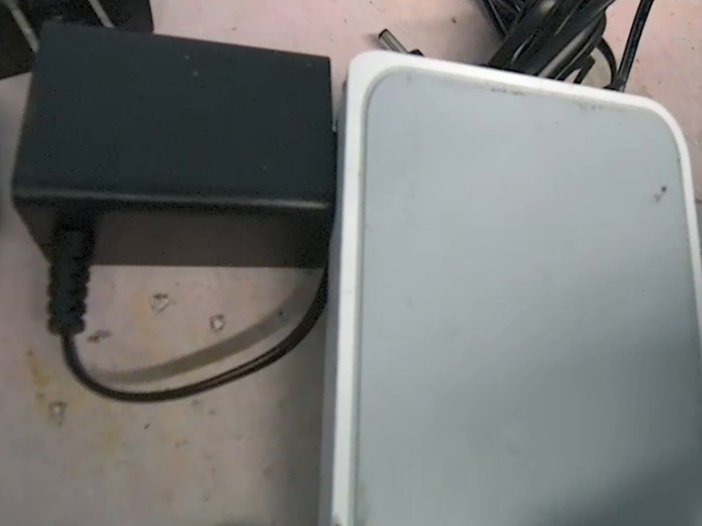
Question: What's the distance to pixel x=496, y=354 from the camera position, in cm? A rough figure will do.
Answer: 10 centimeters

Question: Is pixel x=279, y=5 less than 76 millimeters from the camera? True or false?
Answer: false

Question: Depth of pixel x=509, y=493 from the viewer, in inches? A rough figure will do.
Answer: 4 inches

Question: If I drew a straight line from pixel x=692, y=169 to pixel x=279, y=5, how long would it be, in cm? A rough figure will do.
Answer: 12 centimeters

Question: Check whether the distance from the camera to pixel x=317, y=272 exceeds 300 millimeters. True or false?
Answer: false

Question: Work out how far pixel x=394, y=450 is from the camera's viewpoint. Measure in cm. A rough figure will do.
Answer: 9 centimeters

